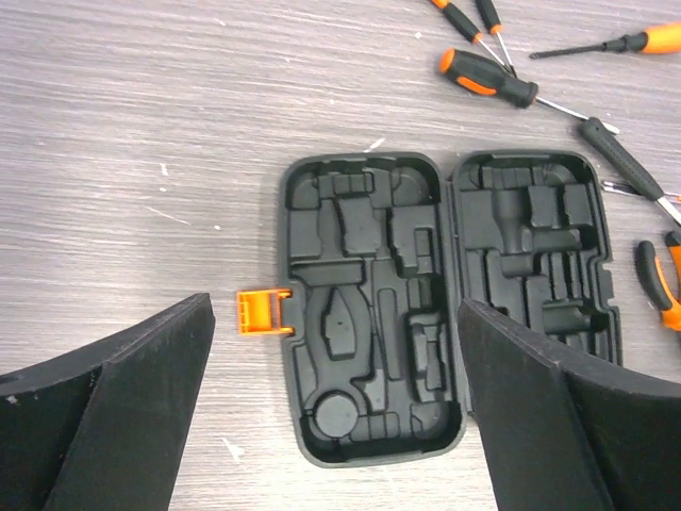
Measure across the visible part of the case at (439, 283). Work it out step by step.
Real span ≈ 23.8 cm
Edges: (424, 156), (459, 438)
Span in the image = √((459 − 424)² + (438 − 156)²) = 284 px
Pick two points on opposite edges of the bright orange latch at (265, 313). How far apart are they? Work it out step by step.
Real span ≈ 3.7 cm
Edges: (264, 289), (266, 334)
Span in the image = √((266 − 264)² + (334 − 289)²) = 45 px
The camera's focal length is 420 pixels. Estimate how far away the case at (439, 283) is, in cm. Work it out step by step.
Distance from the camera = focal length × real span ÷ span in the image = 420 × 23.8 ÷ 284 = 35.2 cm
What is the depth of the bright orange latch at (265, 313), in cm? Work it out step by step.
Distance from the camera = focal length × real span ÷ span in the image = 420 × 3.7 ÷ 45 = 34.5 cm
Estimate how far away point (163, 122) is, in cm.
35.9
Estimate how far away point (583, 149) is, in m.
0.42
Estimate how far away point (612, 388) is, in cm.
6.9
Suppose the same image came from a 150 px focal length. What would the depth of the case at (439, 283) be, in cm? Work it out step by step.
Distance from the camera = focal length × real span ÷ span in the image = 150 × 23.8 ÷ 284 = 12.6 cm
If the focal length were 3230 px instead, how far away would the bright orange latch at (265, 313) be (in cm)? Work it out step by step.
Distance from the camera = focal length × real span ÷ span in the image = 3230 × 3.7 ÷ 45 = 265.6 cm
